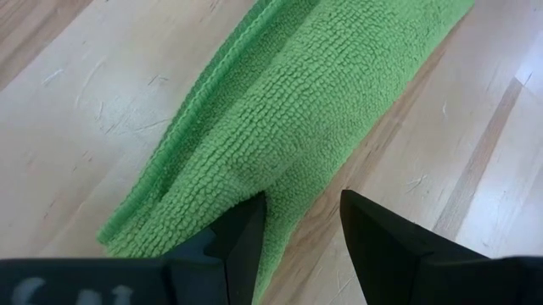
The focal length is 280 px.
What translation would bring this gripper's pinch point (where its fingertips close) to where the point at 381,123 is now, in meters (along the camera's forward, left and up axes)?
(0.006, -0.035, 0.033)

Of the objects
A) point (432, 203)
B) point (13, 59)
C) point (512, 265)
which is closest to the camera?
point (512, 265)

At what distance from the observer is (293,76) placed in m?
0.091

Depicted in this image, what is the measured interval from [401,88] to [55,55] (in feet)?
0.411

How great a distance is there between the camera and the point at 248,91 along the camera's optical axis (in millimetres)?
94

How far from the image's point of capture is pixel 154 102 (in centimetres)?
9.5

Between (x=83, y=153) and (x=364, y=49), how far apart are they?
0.101 metres

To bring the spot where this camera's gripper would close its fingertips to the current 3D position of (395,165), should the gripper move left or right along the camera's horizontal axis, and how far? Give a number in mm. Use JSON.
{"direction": "right", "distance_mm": 42}

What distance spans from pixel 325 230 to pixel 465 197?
70 mm

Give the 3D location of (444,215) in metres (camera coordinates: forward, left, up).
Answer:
(0.121, -0.076, -0.027)

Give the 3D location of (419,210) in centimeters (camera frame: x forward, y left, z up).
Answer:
(11.8, -6.3, -2.4)

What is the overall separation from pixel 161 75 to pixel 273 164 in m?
0.050

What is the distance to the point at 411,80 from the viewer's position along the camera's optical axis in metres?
0.120

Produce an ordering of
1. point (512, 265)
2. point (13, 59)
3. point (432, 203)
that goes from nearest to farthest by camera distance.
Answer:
point (512, 265) < point (13, 59) < point (432, 203)

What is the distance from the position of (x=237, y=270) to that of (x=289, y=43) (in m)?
0.074

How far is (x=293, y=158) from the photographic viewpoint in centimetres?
9.5

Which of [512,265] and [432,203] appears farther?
[432,203]

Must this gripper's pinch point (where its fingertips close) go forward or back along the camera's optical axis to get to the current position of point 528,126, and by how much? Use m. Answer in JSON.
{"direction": "forward", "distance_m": 0.024}

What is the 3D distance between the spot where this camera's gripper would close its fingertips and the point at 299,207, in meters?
0.006

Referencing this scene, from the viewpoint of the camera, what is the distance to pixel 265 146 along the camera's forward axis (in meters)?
0.090

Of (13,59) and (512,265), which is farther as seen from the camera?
(13,59)

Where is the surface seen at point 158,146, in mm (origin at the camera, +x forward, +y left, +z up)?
(93, 39, 3)

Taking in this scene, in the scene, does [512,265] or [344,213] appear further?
[344,213]

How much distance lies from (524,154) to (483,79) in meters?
0.043

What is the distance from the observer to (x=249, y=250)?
78 mm

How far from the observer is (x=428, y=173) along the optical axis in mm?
120

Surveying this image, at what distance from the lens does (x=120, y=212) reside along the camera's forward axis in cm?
8.9
